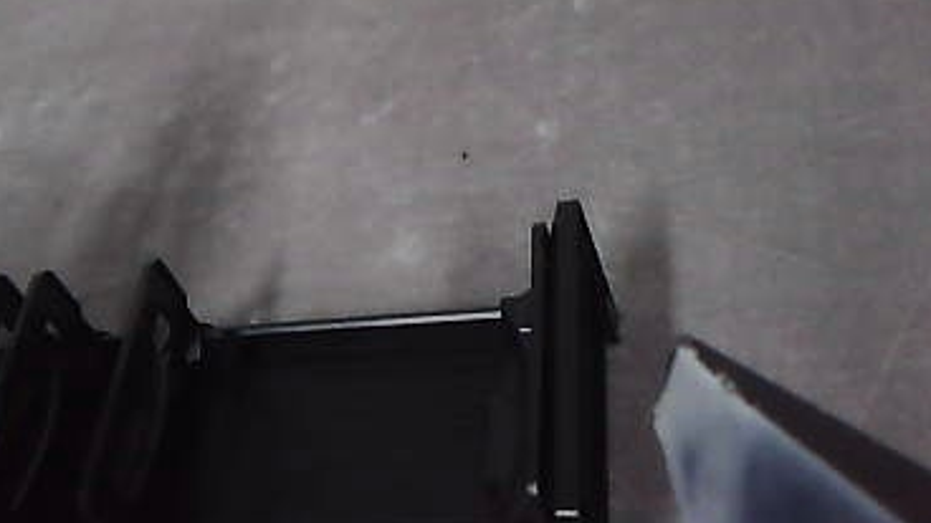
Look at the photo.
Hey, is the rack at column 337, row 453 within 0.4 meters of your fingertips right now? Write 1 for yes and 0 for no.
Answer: 1
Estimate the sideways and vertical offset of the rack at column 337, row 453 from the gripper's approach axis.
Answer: right: 0.003 meters, then down: 0.206 meters
